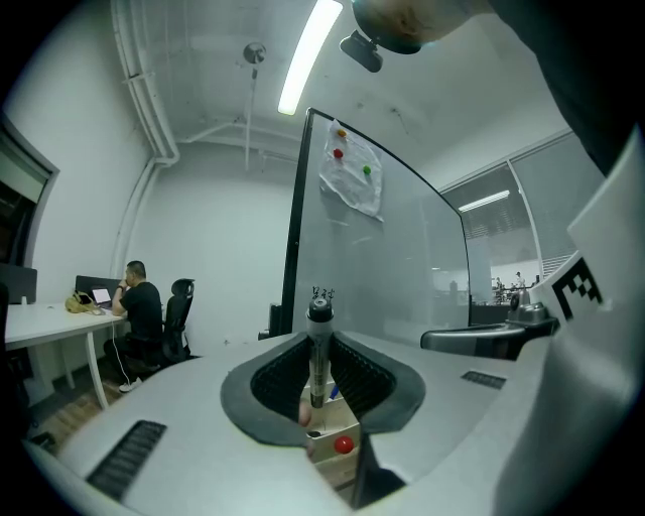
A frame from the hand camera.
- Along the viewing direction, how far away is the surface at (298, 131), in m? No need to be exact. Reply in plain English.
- Along the camera's viewing axis, the surface at (298, 131) is 2.0 m out.
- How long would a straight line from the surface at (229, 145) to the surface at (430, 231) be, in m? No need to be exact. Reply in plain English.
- The surface at (229, 145) and the surface at (430, 231) are 3.0 m apart.
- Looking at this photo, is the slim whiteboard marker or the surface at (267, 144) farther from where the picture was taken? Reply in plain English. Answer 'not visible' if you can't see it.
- Between the slim whiteboard marker and the surface at (267, 144), the one lying at greater depth is the surface at (267, 144).
